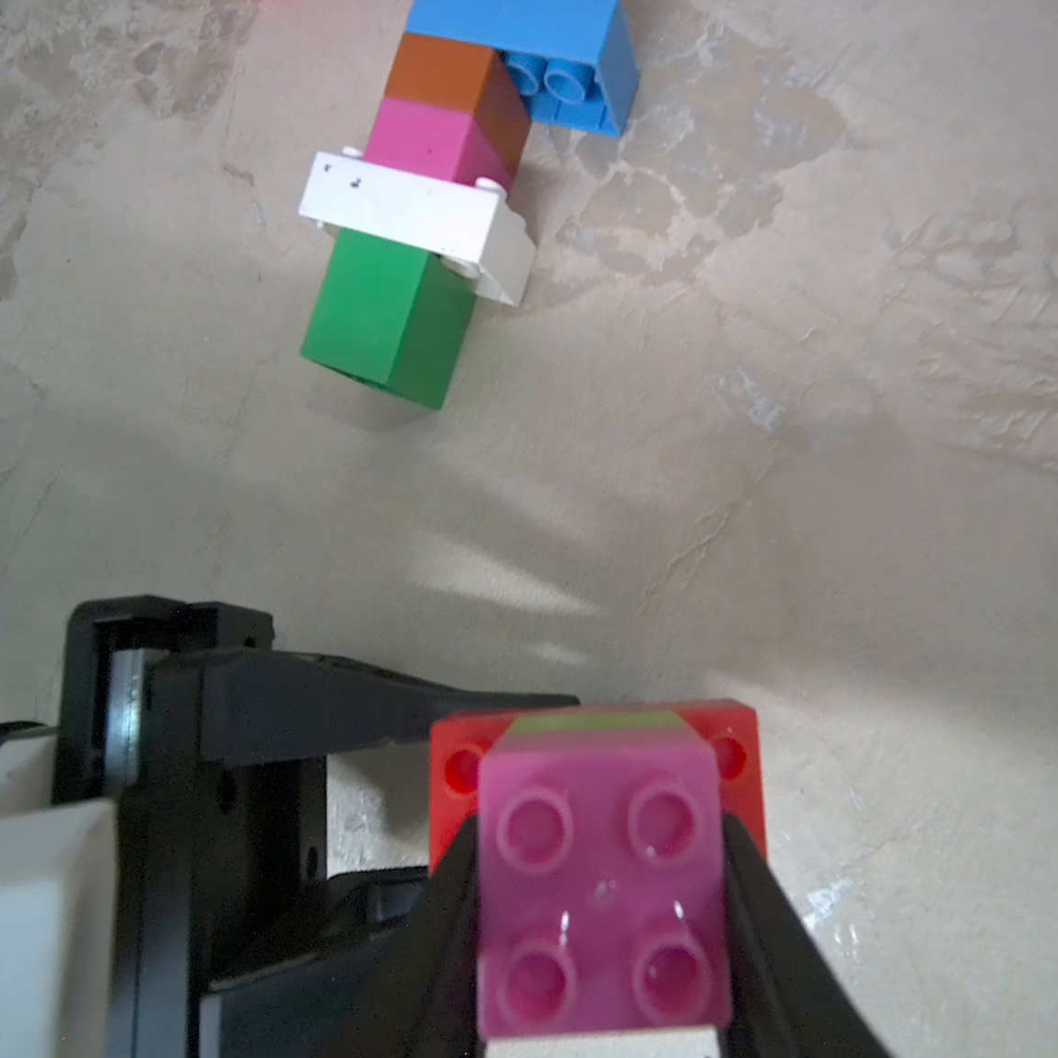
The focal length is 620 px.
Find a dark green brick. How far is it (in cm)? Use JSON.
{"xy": [383, 320], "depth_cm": 18.0}
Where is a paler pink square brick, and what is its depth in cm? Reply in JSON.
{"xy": [421, 139], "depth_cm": 18.1}
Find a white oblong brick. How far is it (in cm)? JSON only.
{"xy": [401, 206], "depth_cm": 18.1}
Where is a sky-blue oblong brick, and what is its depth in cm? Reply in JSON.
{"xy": [516, 17], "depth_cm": 17.7}
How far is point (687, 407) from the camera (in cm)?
19.0
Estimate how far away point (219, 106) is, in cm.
24.3
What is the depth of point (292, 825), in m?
0.15
